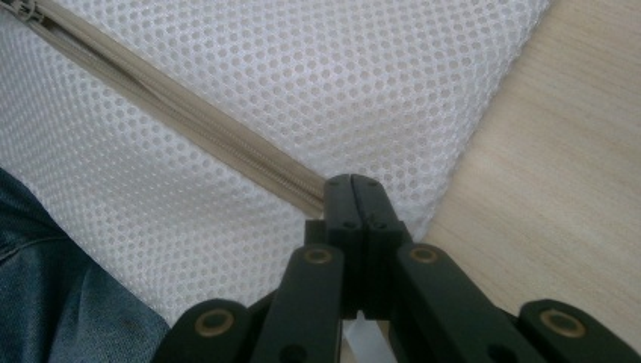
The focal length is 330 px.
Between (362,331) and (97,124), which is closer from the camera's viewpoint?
(362,331)

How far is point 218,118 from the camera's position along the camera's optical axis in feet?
0.35

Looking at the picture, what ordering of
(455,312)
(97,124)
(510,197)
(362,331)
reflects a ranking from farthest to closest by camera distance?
(97,124) > (510,197) > (362,331) > (455,312)

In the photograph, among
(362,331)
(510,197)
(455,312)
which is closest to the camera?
(455,312)

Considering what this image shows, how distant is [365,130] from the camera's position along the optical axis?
0.331 feet

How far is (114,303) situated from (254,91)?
15.4 cm

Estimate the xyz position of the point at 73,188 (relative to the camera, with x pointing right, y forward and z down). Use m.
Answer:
(-0.105, 0.139, 0.003)

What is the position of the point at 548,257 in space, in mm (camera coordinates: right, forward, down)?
(70, 100, 23)

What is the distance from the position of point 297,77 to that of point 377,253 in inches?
2.92

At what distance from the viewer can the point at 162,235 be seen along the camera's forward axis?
10.5 cm

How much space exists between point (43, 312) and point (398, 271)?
0.771 ft

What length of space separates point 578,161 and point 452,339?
0.286 feet

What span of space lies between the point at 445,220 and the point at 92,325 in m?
0.19

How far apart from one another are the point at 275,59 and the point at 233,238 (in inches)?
2.61

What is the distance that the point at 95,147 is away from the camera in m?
0.13

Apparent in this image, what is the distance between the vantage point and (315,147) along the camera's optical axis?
0.330 ft

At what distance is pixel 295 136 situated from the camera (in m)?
0.10

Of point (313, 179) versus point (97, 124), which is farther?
point (97, 124)

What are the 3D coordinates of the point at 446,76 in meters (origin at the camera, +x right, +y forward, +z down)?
(0.044, 0.114, -0.036)

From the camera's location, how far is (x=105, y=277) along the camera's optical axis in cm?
19.8

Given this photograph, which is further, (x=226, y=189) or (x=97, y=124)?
(x=97, y=124)

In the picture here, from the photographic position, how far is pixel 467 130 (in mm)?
110

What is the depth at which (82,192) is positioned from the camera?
5.43 inches
